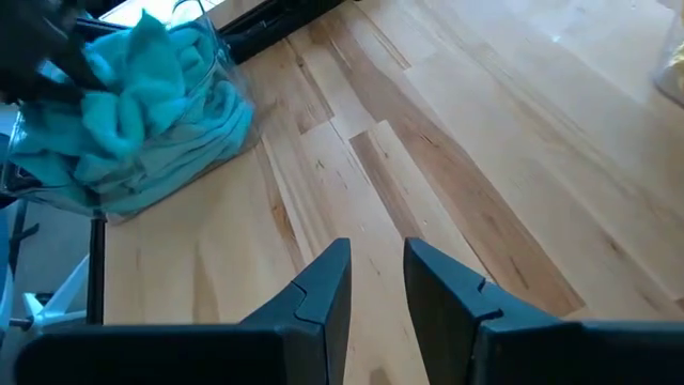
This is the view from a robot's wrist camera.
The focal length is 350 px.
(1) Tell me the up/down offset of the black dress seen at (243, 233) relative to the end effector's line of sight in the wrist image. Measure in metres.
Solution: not in frame
